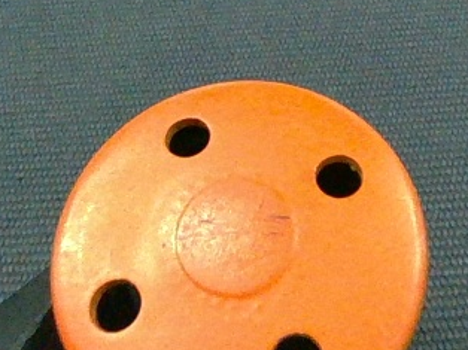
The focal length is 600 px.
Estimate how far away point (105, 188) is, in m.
0.077
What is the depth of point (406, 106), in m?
0.173
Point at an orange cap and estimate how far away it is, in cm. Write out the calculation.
Location: (242, 262)
Edge pixels: (52, 267), (427, 267)
Apparent size = 427 - 52 = 375 px
Actual size ≈ 4.5 cm
Distance from the camera = focal length * actual size / apparent size = 600 * 4.5 / 375 = 7.2 cm
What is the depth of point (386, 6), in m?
0.196
